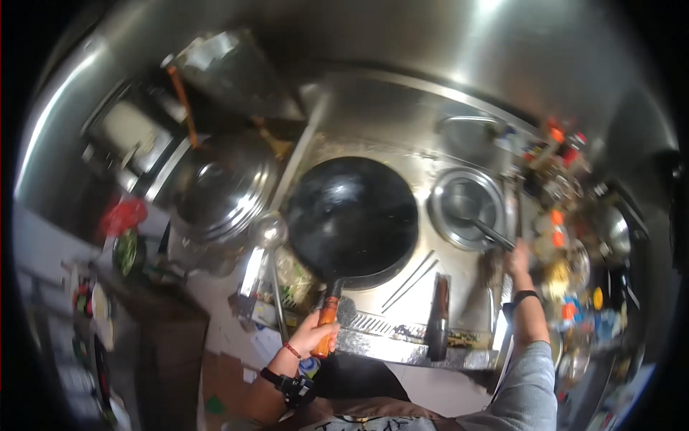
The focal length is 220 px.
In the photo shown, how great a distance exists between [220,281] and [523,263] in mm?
1625

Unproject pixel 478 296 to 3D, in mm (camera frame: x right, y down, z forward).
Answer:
(439, 267, 632)

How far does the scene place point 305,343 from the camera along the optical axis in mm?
388

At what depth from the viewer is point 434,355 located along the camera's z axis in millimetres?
517

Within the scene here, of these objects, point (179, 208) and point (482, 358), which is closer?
point (482, 358)

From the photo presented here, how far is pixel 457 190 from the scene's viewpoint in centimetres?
75.2

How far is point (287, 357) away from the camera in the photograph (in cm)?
35.6

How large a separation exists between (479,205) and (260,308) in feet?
2.72

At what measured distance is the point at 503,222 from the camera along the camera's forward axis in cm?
67.7

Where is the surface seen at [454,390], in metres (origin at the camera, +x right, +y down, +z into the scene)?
(0.489, 0.803, 0.718)

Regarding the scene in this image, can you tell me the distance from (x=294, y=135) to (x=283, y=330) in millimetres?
900

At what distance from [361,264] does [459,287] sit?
328 mm

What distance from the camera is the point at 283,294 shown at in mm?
644

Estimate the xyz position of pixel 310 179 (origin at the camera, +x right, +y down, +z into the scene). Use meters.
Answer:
(-0.115, -0.116, 0.638)

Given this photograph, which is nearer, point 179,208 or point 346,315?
point 346,315

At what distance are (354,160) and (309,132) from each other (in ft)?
0.93

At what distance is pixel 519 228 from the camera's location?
2.063 feet

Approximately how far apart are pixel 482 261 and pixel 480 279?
6.5 centimetres

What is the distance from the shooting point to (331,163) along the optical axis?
2.147 feet

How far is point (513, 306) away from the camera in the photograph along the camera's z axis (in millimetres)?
382
